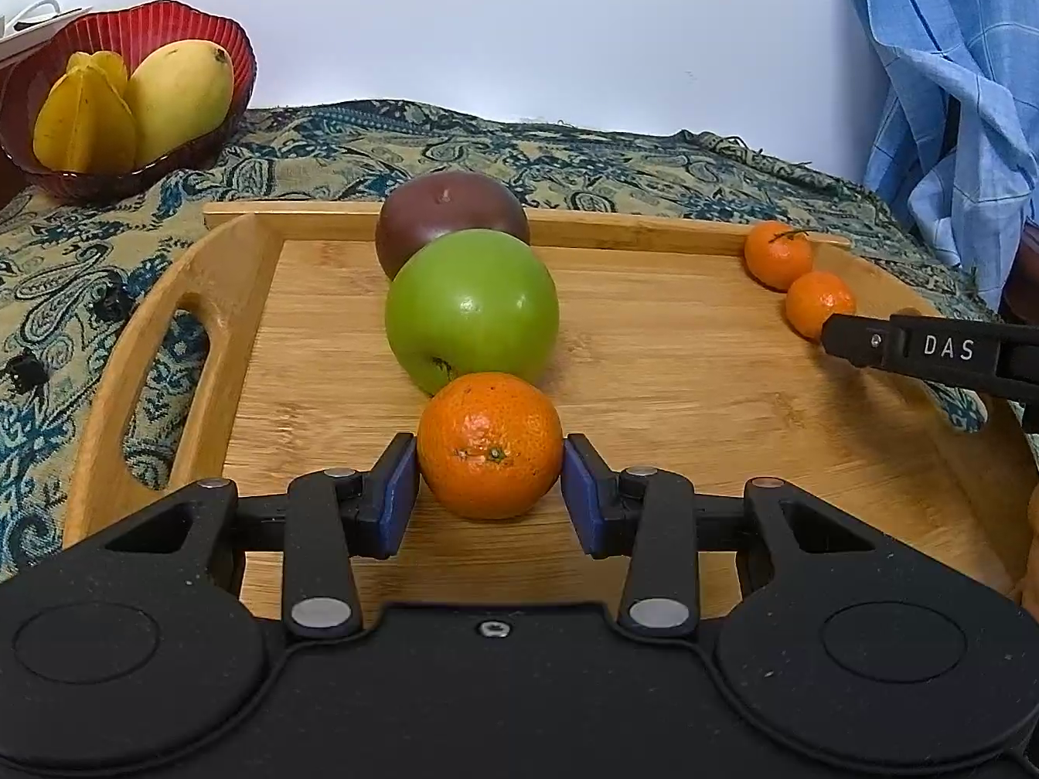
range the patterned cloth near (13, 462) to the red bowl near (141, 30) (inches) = 16.3
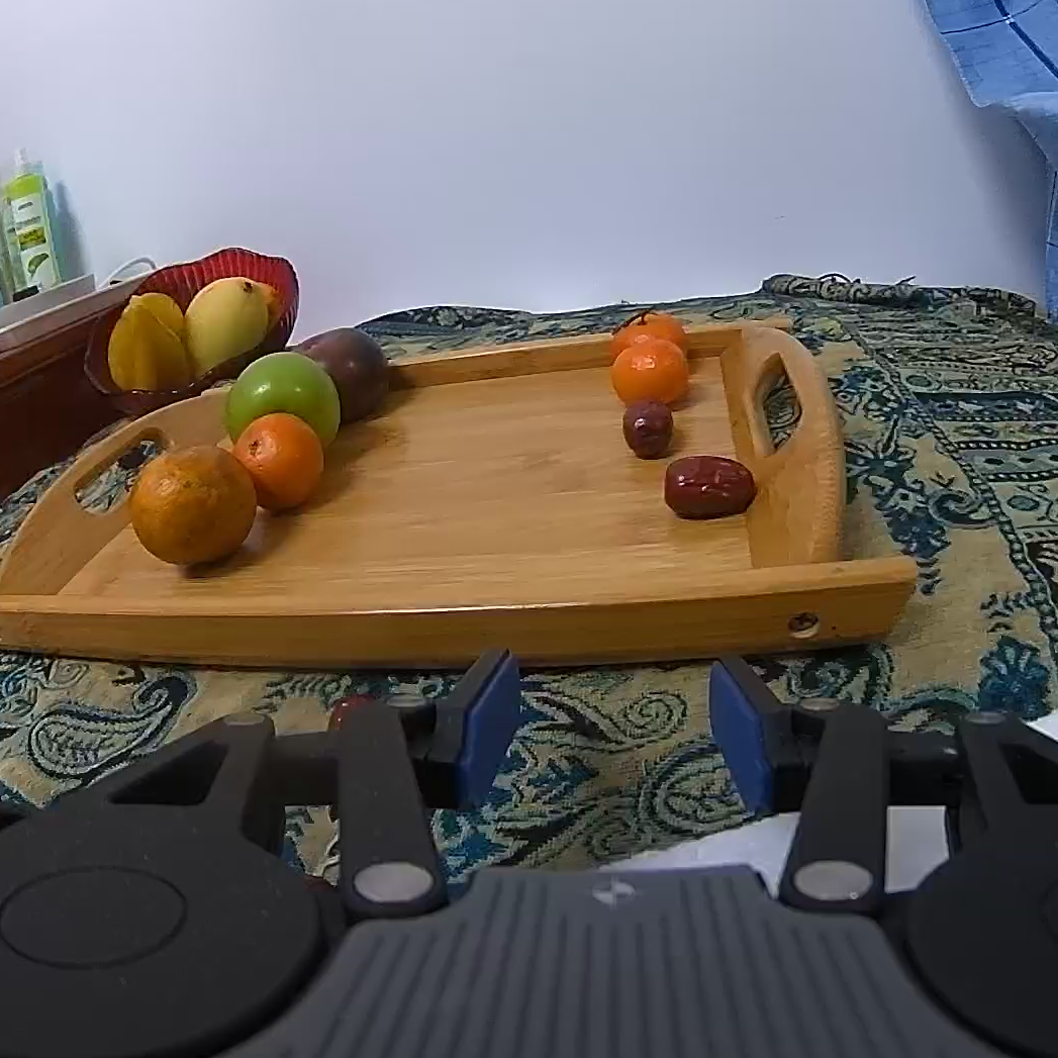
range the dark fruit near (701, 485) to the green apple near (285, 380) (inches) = 7.9
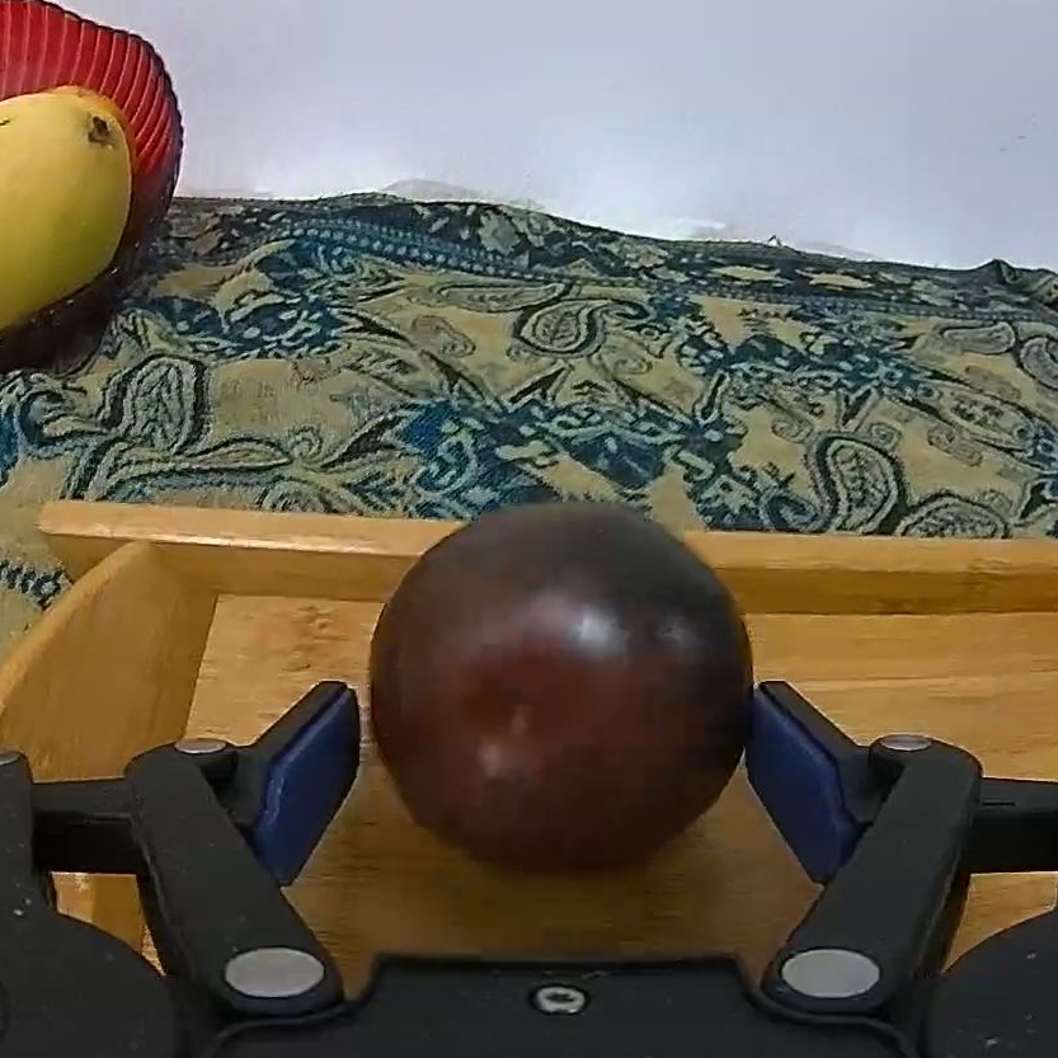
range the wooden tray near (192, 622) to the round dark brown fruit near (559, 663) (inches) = 4.2
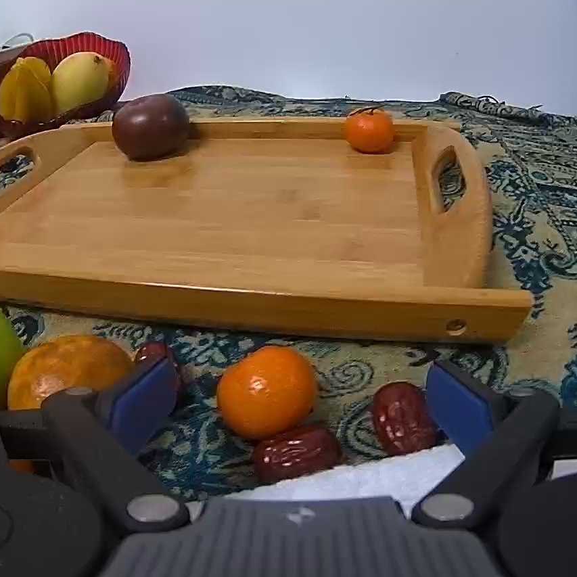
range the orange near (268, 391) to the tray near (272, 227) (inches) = 5.5
